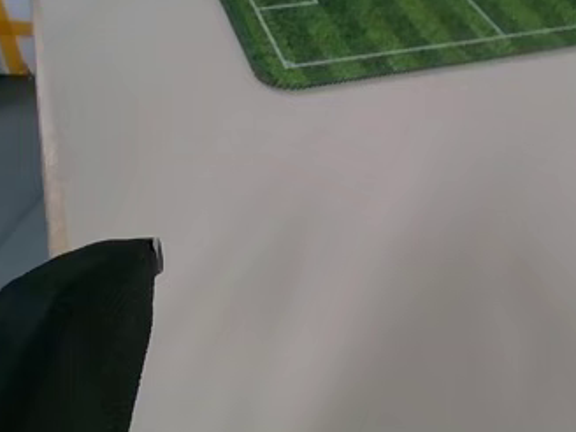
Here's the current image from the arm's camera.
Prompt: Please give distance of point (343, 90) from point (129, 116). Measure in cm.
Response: Looks like 8.2 centimetres.

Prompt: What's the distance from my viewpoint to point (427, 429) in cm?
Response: The depth is 16.9 centimetres.

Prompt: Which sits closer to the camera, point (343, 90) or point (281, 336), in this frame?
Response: Pretty sure it's point (281, 336).

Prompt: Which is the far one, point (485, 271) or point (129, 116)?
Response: Looks like point (129, 116).

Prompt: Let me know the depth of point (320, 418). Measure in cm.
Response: 17.2 centimetres or so.

